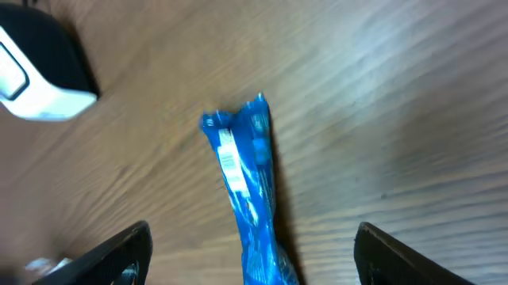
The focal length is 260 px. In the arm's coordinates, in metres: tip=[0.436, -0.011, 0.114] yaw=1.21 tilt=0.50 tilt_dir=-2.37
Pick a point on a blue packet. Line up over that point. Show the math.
Blue packet: pixel (236, 131)
Spot straight below the gripper: (323, 153)
Offset right in the image ≈ -0.063 m
Offset up in the image ≈ 0.017 m
Image right, in the arm's axes = (cos(yaw), sin(yaw)) = (cos(1.21), sin(1.21)) = (0.353, 0.936)
Image up, in the arm's axes = (-sin(yaw), cos(yaw)) = (-0.936, 0.353)
Move = offset right * image right + offset up * image up = -0.063 * (0.353, 0.936) + 0.017 * (-0.936, 0.353) = (-0.038, -0.053) m
Target = tip + move = (0.436, -0.011) + (-0.038, -0.053) = (0.398, -0.064) m
Distance to move = sqrt((-0.038)^2 + (-0.053)^2) = 0.065 m
Lined up to begin with (within 0.02 m)? 0.065 >= 0.02, so no
